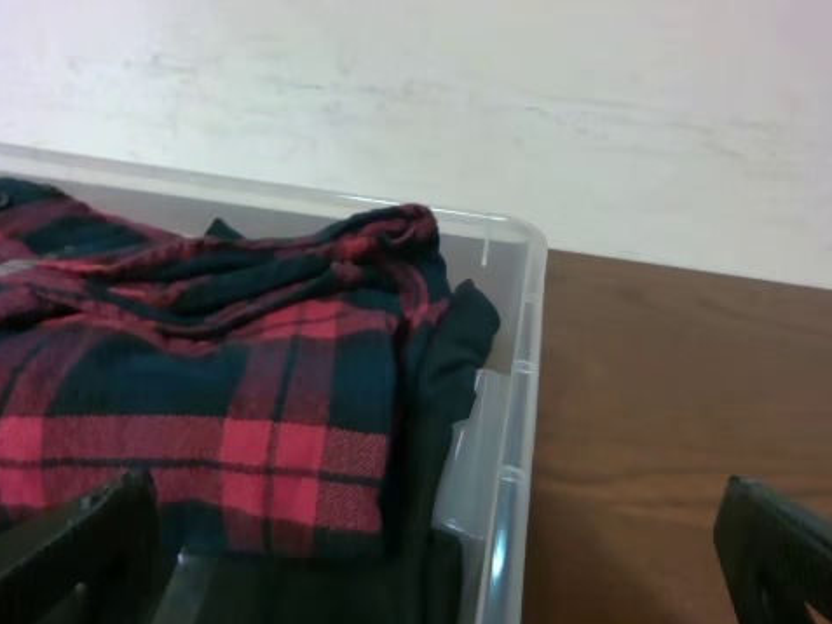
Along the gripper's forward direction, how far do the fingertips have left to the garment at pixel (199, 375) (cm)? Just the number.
7.7
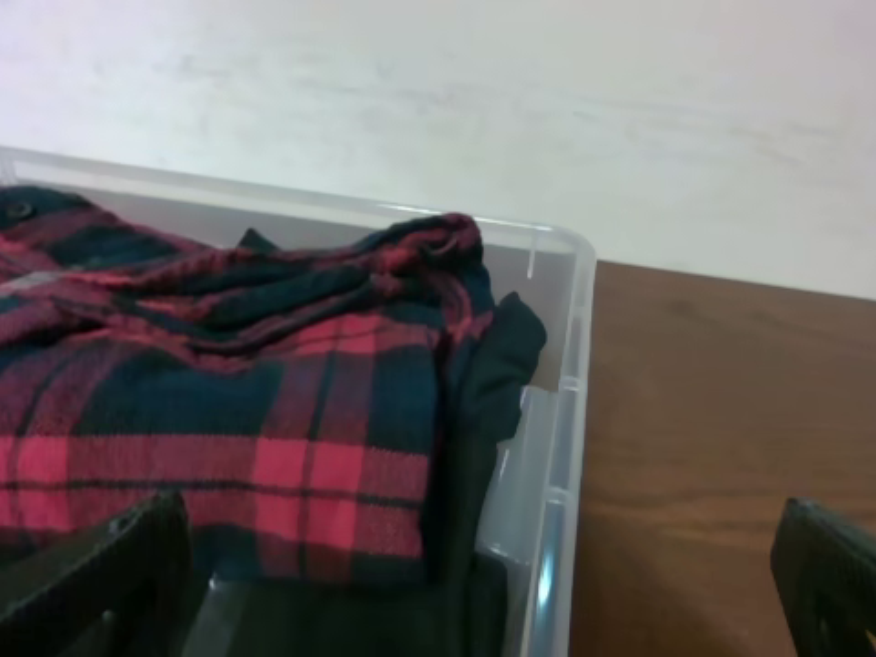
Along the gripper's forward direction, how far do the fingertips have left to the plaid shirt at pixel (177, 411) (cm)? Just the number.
6.8
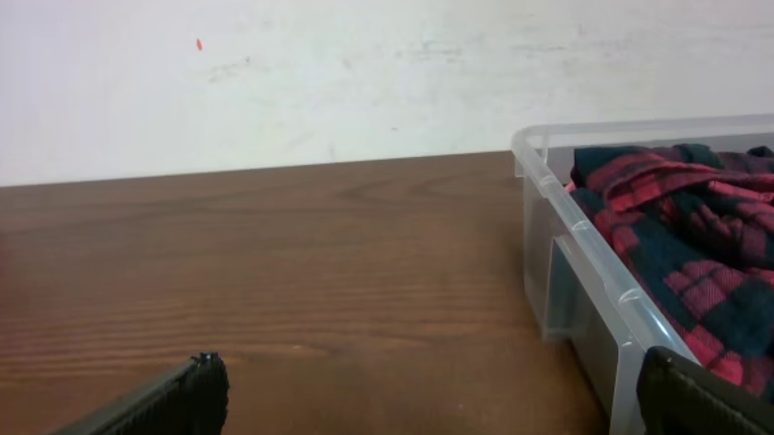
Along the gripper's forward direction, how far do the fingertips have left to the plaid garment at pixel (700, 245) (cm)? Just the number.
11.2
